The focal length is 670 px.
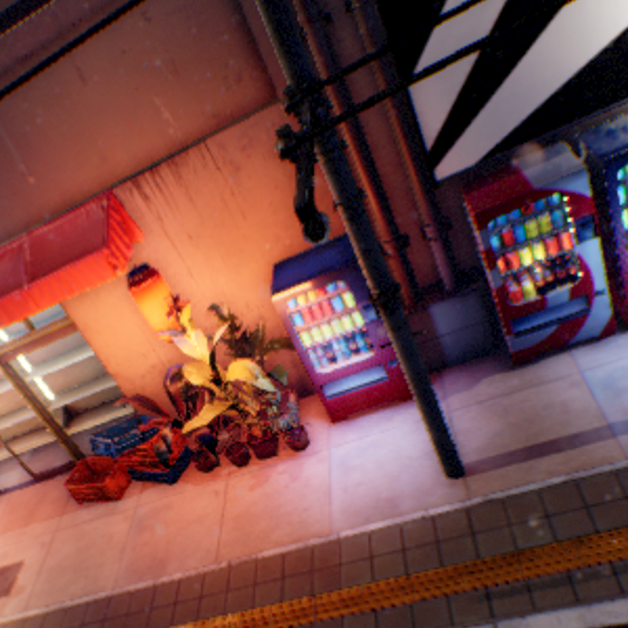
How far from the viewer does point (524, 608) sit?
5.76 m

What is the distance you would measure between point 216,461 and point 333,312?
2.43 meters

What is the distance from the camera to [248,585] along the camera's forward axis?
23.3ft

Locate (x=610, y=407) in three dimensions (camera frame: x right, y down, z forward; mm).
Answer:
(3053, 1052, 7482)

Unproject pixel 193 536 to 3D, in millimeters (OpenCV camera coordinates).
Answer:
(-1545, 2872, 8150)

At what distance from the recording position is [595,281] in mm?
8072

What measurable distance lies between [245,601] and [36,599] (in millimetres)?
3428

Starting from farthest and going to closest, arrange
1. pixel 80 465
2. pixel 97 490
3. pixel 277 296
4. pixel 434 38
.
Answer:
pixel 80 465, pixel 97 490, pixel 277 296, pixel 434 38

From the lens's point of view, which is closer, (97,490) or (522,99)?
(522,99)

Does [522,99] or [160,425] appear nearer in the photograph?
[522,99]

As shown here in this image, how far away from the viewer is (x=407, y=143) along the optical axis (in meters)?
7.86

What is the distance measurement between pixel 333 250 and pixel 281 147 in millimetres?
4711

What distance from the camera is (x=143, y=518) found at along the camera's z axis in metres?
8.89

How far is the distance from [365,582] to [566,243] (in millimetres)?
4245

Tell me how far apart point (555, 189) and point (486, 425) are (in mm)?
2543

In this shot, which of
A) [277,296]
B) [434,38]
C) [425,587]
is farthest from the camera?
[277,296]

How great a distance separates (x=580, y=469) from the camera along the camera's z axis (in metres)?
6.88

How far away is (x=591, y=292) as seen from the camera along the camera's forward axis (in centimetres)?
813

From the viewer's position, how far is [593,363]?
8.17m

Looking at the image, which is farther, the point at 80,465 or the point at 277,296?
the point at 80,465

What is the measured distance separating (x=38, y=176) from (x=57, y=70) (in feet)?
4.18

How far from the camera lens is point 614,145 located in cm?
766

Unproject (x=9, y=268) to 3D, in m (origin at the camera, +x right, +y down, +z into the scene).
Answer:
(-3.91, -0.56, 8.40)
